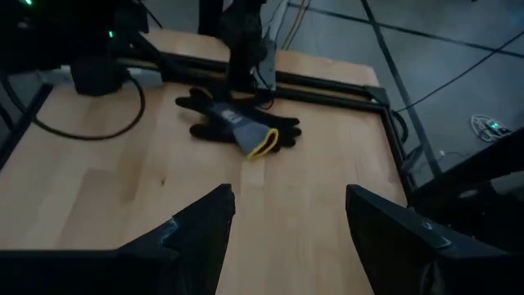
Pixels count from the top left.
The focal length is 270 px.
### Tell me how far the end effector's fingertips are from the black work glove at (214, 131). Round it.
Approx. 0.42 metres.

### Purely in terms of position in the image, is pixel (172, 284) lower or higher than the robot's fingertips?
Lower.

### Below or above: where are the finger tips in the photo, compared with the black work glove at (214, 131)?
Below.

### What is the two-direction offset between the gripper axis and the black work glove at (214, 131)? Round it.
0.11 metres to the left / 0.09 metres down.

